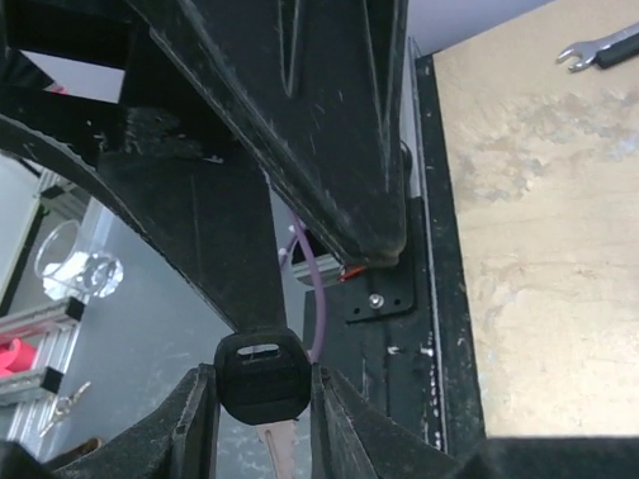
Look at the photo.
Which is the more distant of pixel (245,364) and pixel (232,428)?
Pixel (232,428).
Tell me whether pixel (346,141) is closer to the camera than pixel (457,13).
Yes.
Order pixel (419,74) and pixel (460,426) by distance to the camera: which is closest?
Pixel (460,426).
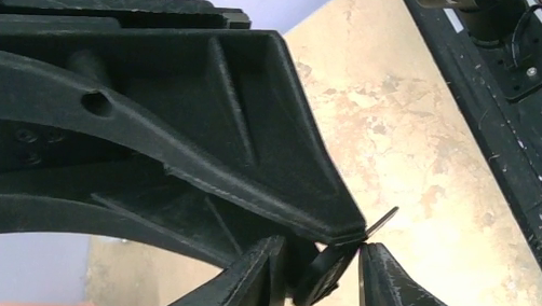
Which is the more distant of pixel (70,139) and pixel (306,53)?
Pixel (306,53).
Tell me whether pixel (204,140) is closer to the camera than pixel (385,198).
Yes.
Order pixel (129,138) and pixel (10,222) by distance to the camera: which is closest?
Pixel (129,138).
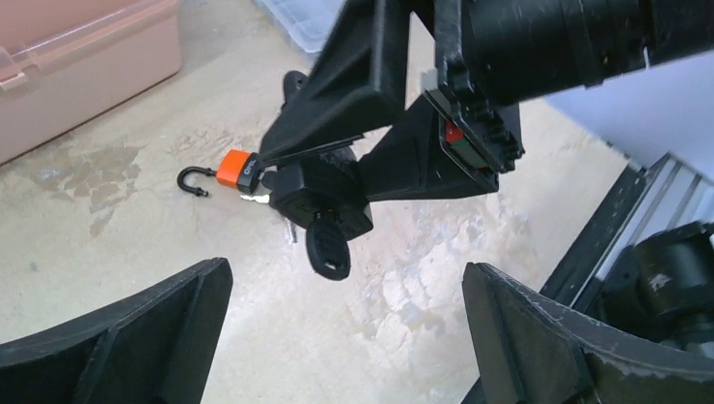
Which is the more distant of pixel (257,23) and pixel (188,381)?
Pixel (257,23).
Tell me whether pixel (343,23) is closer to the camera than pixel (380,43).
No.
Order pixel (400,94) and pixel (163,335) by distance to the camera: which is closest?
Pixel (163,335).
